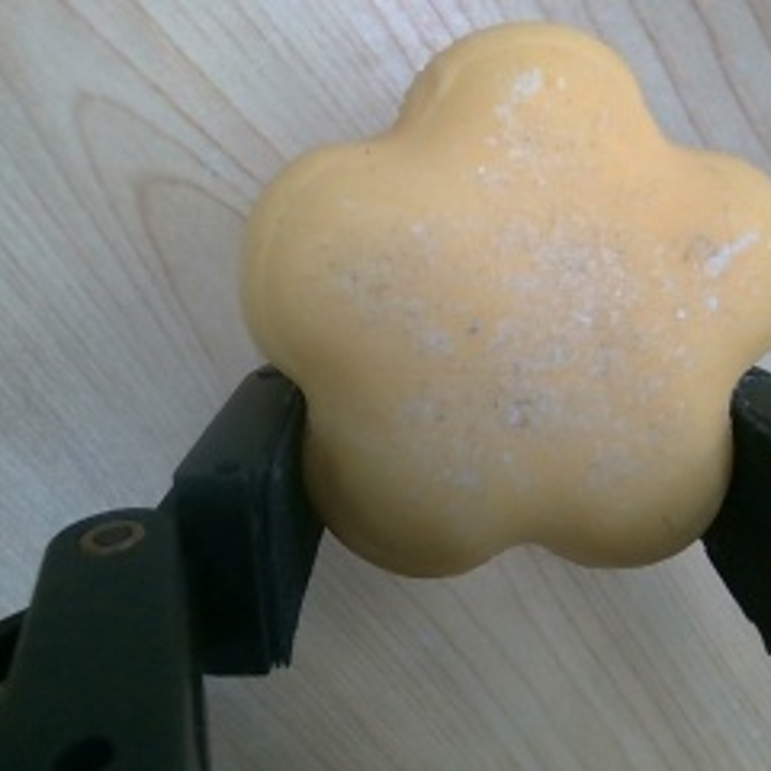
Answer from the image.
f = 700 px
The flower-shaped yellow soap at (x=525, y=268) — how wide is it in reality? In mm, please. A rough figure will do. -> 58
